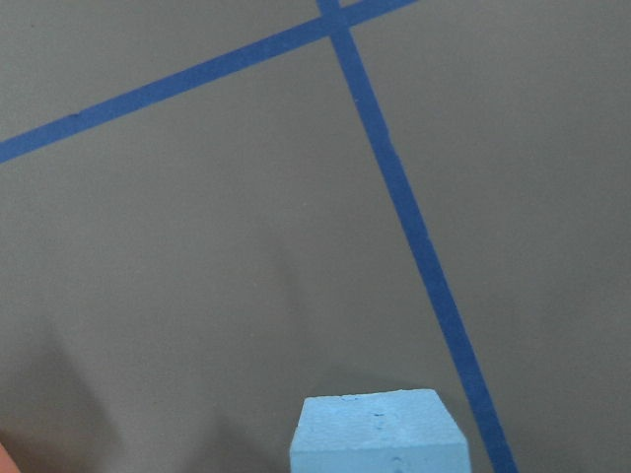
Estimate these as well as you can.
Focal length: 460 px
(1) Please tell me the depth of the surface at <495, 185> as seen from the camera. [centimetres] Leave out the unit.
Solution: 20.9
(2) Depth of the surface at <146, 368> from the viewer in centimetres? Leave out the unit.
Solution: 21.7
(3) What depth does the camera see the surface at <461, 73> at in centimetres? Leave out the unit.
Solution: 21.2
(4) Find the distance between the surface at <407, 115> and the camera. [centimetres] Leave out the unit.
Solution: 21.3
